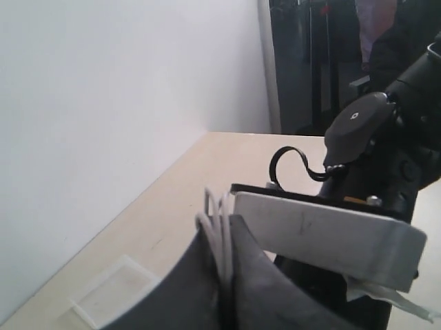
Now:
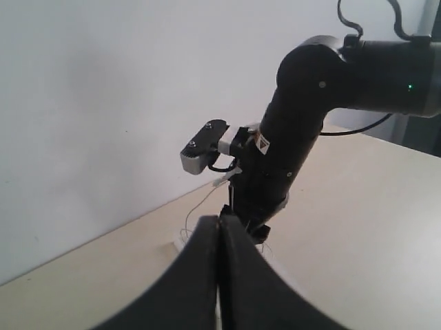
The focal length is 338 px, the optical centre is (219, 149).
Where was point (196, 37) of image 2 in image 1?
[30, 99]
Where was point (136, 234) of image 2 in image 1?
[25, 310]
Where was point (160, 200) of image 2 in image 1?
[45, 265]
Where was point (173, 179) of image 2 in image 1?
[53, 240]
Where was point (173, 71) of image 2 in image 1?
[14, 139]
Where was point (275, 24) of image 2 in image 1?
[115, 64]
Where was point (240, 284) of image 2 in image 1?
on the gripper
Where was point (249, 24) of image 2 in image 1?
[87, 71]
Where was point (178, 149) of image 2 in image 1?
[48, 210]
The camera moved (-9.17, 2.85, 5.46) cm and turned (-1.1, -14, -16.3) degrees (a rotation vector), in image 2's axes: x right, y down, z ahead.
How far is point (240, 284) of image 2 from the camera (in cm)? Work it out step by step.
Match in image 1: it moves with the camera, so can't triangulate
Depth ~ 7.4 cm
